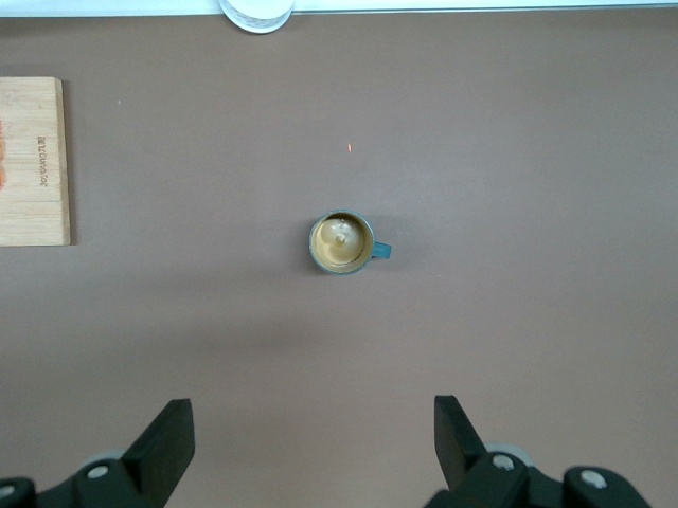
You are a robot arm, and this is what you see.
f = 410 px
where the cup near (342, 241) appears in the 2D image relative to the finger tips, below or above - above
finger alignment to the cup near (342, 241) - right: 0.6 inches; up: 1.1 inches
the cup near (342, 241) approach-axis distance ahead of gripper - 17.4 inches
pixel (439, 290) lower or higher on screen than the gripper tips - higher
